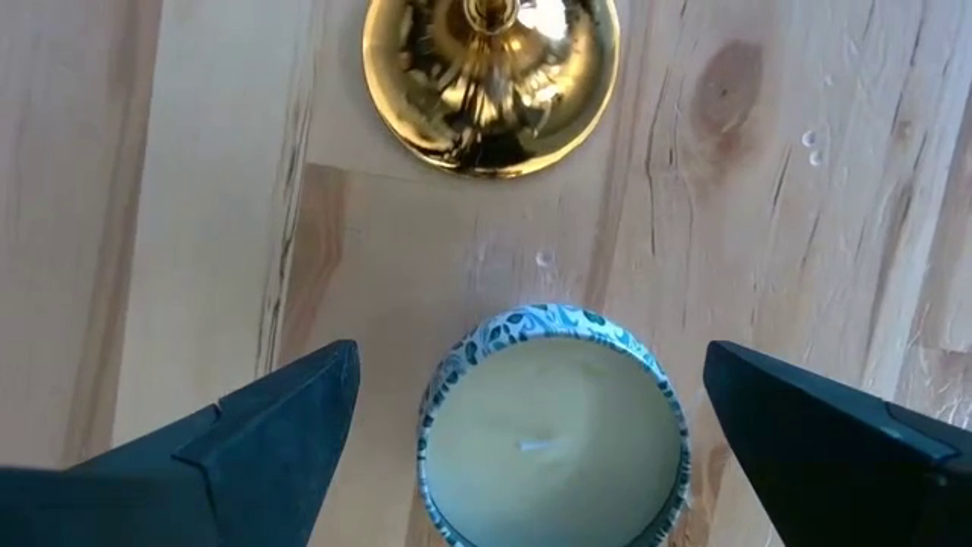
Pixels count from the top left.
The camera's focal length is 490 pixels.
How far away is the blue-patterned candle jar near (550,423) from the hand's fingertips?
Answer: 0.6 in
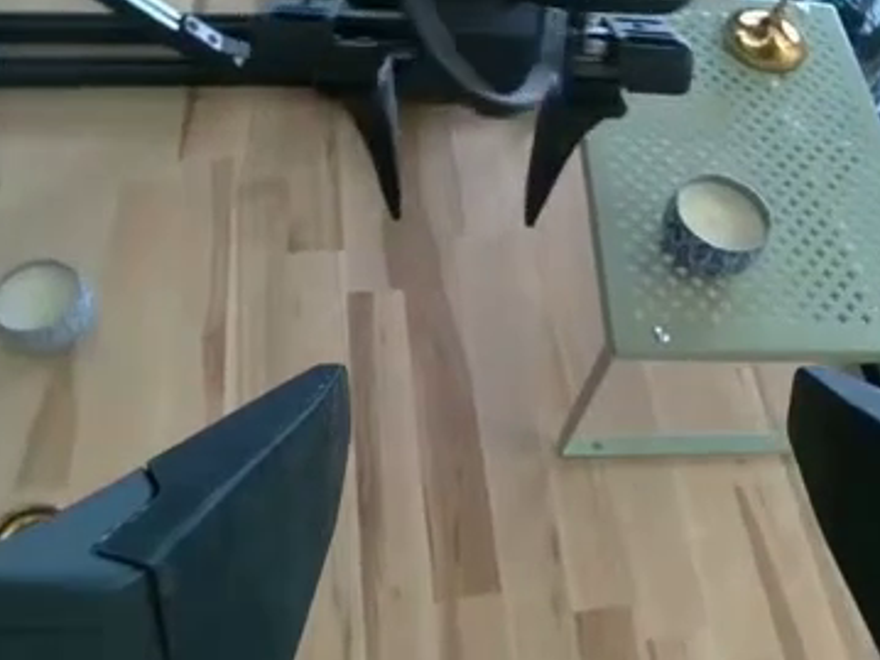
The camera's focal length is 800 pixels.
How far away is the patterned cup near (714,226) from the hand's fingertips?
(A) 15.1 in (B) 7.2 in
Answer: A
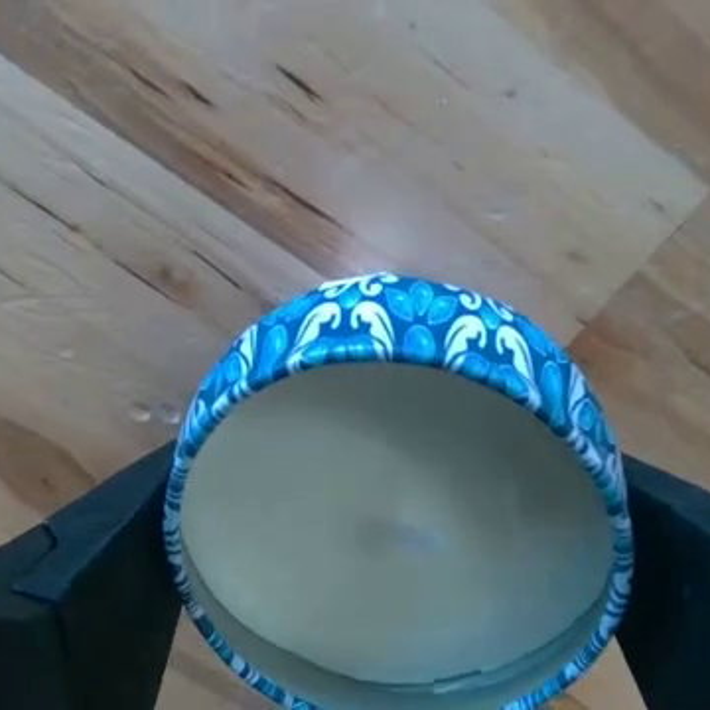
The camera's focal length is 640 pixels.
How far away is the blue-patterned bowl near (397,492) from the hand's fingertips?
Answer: 0.6 in
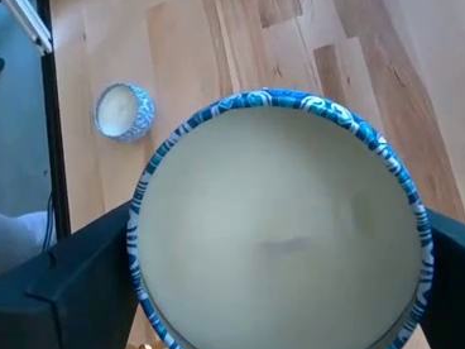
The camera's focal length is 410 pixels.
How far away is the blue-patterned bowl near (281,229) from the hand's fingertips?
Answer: 0.8 in
